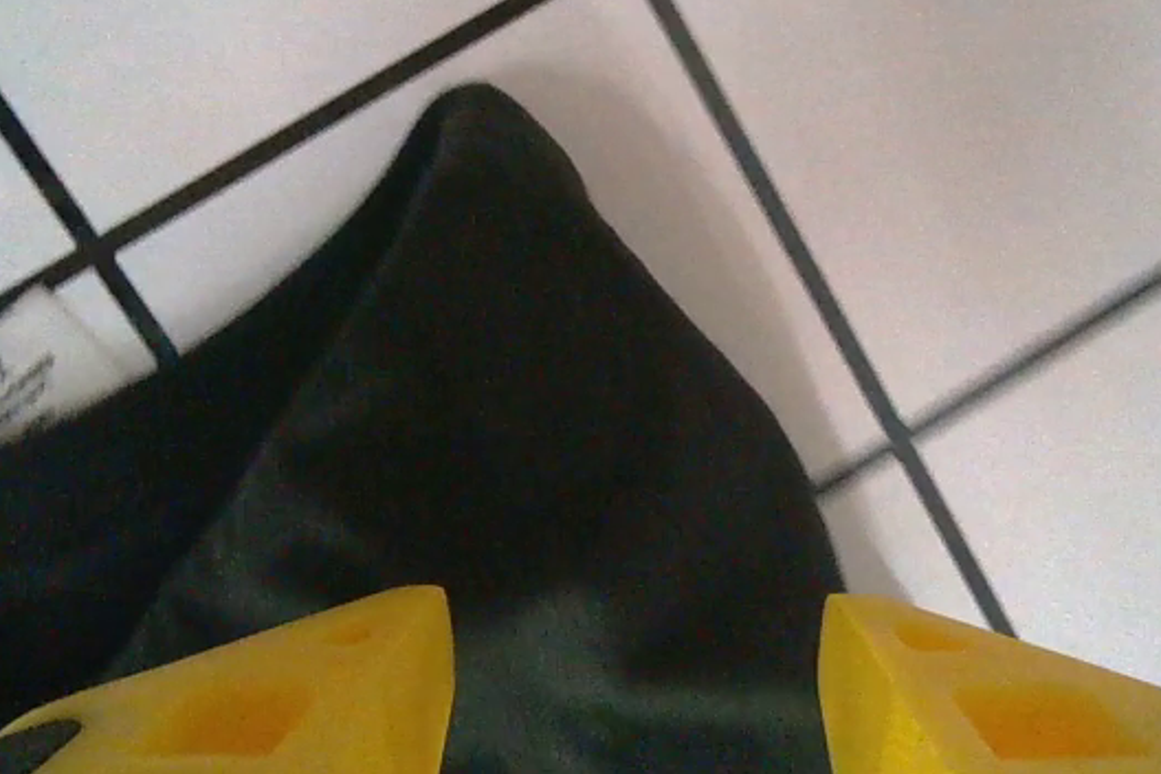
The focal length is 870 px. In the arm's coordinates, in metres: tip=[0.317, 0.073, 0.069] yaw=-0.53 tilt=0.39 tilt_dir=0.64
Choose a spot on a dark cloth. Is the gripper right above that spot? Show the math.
Dark cloth: at (473, 405)
Spot straight below the gripper: (584, 492)
Gap right in the picture ≈ -0.018 m
Gap up in the picture ≈ 0.015 m
Picture right, in the arm's axes = (cos(yaw), sin(yaw)) = (cos(-0.53), sin(-0.53)) = (0.863, -0.506)
Picture up, in the arm's axes = (-sin(yaw), cos(yaw)) = (0.506, 0.863)
Move = gap right × picture right + gap up × picture up = -0.018 × (0.863, -0.506) + 0.015 × (0.506, 0.863) = (-0.008, 0.022) m
Target = tip + move = (0.317, 0.073) + (-0.008, 0.022) = (0.309, 0.095) m
Distance to move = √((-0.008)² + 0.022²) = 0.023 m
Lined up (within 0.02 m)? 0.023 ≥ 0.02, so no
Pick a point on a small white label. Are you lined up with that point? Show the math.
Small white label: at (34, 368)
Spot straight below the gripper: (584, 492)
Gap right in the picture ≈ -0.089 m
Gap up in the picture ≈ 0.022 m
Picture right, in the arm's axes = (cos(yaw), sin(yaw)) = (cos(-0.53), sin(-0.53)) = (0.863, -0.506)
Picture up, in the arm's axes = (-sin(yaw), cos(yaw)) = (0.506, 0.863)
Move = gap right × picture right + gap up × picture up = -0.089 × (0.863, -0.506) + 0.022 × (0.506, 0.863) = (-0.066, 0.064) m
Target = tip + move = (0.317, 0.073) + (-0.066, 0.064) = (0.251, 0.137) m
Distance to move = √((-0.066)² + 0.064²) = 0.092 m
Lined up (within 0.02 m)? 0.092 ≥ 0.02, so no
